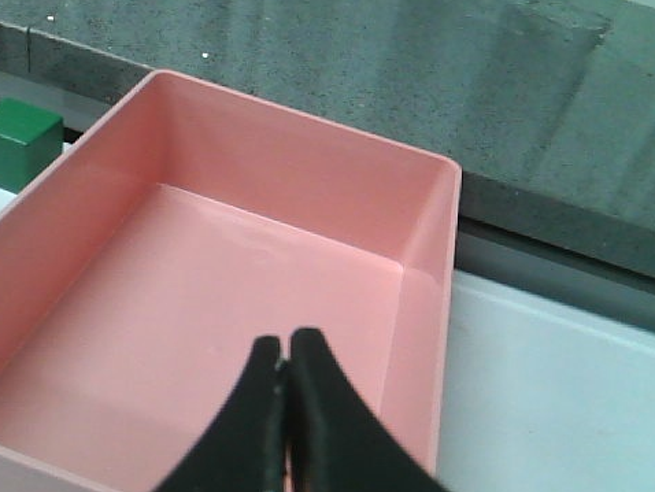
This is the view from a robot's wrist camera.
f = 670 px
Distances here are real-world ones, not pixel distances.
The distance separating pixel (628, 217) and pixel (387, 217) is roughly 173 mm.
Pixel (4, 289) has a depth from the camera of 358 mm.
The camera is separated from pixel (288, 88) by 538 mm.
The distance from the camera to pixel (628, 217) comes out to 512 mm.
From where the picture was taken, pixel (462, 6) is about 811 mm away.
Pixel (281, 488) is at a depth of 75 mm.
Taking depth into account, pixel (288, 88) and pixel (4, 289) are 275 mm apart.
